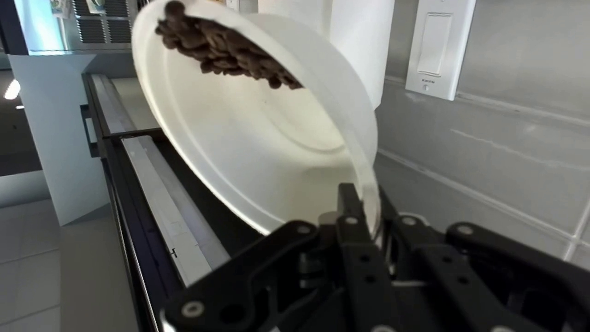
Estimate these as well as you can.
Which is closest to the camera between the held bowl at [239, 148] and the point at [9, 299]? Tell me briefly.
The held bowl at [239, 148] is closer to the camera.
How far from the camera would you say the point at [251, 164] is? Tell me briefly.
The camera is 24.1 cm from the point at [251, 164].
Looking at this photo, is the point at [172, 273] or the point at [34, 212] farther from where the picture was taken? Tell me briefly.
The point at [34, 212] is the more distant one.
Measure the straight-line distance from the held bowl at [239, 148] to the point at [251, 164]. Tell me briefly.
Straight line: 1.4 cm.
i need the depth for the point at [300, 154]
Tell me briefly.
It's about 23.7 cm away.
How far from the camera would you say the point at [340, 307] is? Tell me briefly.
Roughly 8.6 cm.
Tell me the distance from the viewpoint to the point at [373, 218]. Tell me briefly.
Looks like 14.2 cm.
